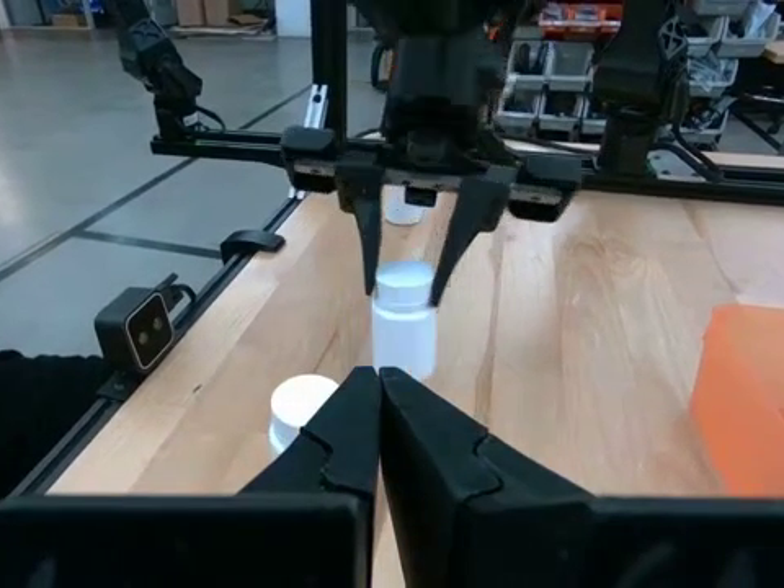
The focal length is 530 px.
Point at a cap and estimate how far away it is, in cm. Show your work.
Location: (405, 276)
Edge pixels: (378, 285), (430, 285)
Size in the image = 430 - 378 = 52 px
Physical size ≈ 3.0 cm
Distance from the camera = focal length × physical size / size in the image = 530 × 3.0 / 52 = 30.6 cm
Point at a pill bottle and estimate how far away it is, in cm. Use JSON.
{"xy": [402, 218], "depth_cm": 55.4}
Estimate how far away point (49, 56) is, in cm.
521.8
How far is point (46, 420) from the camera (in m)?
0.562
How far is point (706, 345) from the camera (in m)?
0.316
